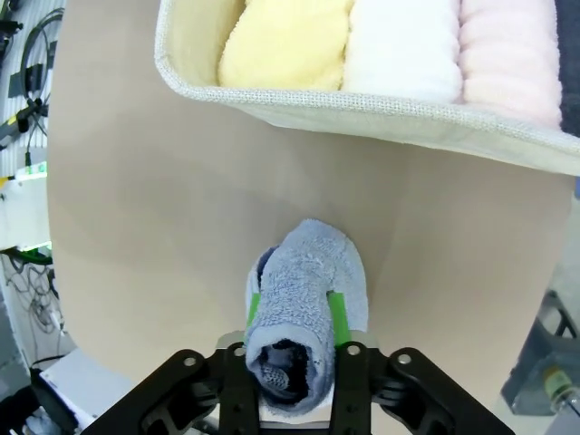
For this image, determine the depth of the yellow roll near (281,41). Measure in cm. Answer: The camera is 16.4 centimetres from the yellow roll near (281,41).
Estimate, in the real 3D scene, the distance from the point at (451,419) to the yellow roll near (281,41). Measure in cm. Answer: About 18.7 centimetres, straight-line.
What's the camera depth reading for the point at (495,128)? Measure in cm. Answer: The depth is 10.0 centimetres.
Let me know the depth of the point at (410,157). Measure in cm. Answer: Its depth is about 24.3 centimetres.
Depth estimate for the point at (249,61), please. Measure in cm. Answer: 16.9 centimetres or so.
Check: the point at (364,140) nearer than 20 centimetres to camera? Yes or no? Answer: No.
Say whether the point at (441,335) sits closer to the lens than the point at (451,419) does. Yes or no? Answer: No.
How far into the scene is the point at (56,36), counting from the camera? Measure in cm. Answer: Around 47.3 centimetres.
